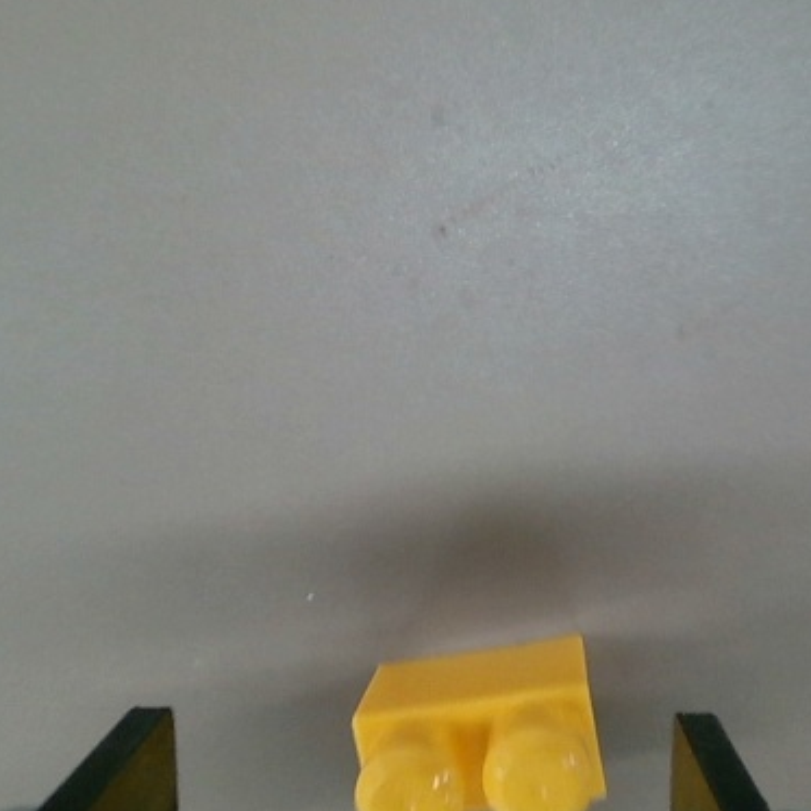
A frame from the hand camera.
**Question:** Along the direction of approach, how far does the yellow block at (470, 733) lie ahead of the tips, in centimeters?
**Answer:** approx. 4.9 cm

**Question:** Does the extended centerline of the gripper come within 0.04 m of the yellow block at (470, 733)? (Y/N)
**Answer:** Y

